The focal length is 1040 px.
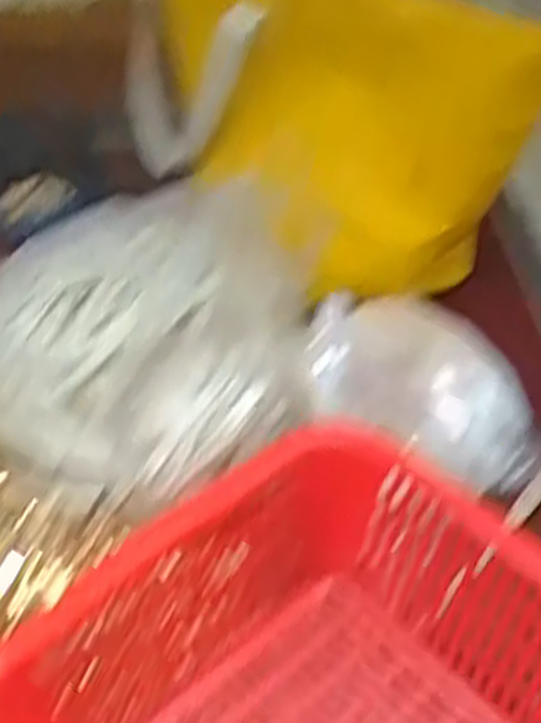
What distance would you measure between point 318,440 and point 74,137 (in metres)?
0.575

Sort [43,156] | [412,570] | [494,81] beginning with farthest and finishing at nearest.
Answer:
[43,156] → [494,81] → [412,570]

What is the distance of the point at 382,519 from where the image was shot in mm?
655

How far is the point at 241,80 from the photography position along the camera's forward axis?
0.810 metres

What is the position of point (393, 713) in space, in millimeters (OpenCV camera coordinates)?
(77, 220, 635)

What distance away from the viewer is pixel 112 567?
22.73 inches

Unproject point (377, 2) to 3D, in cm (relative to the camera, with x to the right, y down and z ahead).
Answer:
(7.5, -25.0, 73.2)

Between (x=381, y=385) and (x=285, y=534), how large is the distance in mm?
151

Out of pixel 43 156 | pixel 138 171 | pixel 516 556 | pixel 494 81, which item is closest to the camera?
pixel 516 556

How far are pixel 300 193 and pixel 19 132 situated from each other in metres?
0.413

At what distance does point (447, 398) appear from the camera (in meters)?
0.753

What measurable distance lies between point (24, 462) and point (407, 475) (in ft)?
0.893

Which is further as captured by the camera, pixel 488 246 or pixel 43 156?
pixel 43 156

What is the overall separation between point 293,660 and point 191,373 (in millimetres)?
195

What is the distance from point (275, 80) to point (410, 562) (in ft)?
1.248

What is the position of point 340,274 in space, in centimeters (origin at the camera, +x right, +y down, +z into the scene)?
(6.1, -7.6, 90.6)

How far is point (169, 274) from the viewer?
70.1 cm

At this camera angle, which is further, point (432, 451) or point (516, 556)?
point (432, 451)

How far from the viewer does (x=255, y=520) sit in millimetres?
634

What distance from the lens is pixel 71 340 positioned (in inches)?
28.78

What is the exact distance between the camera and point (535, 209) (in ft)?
6.024

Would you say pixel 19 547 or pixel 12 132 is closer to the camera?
pixel 19 547

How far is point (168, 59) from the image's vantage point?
34.40 inches
